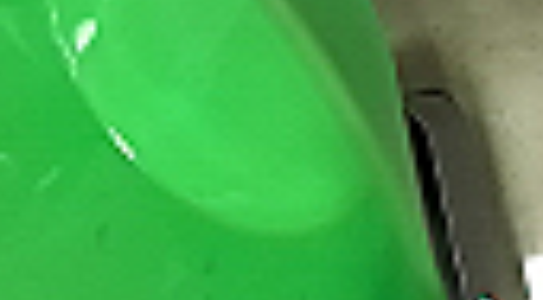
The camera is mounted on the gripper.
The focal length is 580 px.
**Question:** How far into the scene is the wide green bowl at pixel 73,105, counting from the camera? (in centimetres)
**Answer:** approx. 21.3 centimetres

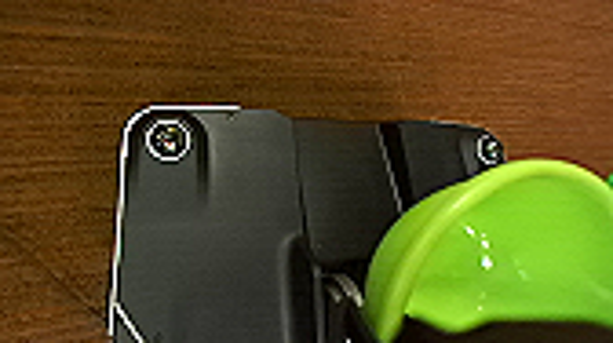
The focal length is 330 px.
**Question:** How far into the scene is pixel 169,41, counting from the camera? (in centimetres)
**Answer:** approx. 73.8 centimetres

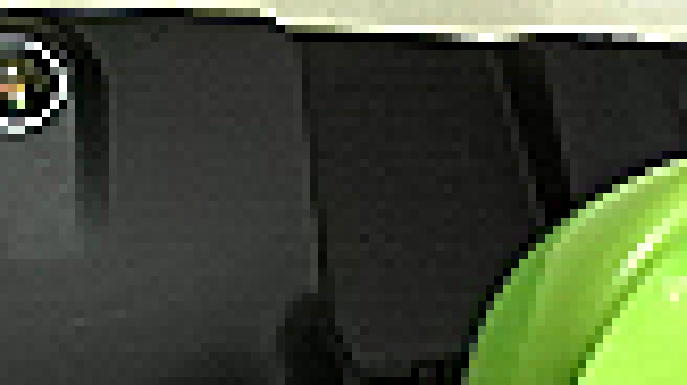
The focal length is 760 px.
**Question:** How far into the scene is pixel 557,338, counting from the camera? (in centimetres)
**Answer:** approx. 13.3 centimetres

